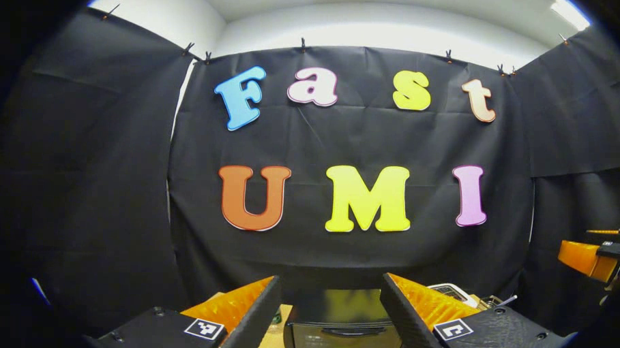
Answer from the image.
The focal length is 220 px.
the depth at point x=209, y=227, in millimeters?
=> 782
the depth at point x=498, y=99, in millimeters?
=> 725
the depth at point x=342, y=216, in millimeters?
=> 763
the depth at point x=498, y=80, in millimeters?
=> 735
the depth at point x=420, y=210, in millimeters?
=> 731
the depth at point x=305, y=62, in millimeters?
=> 877
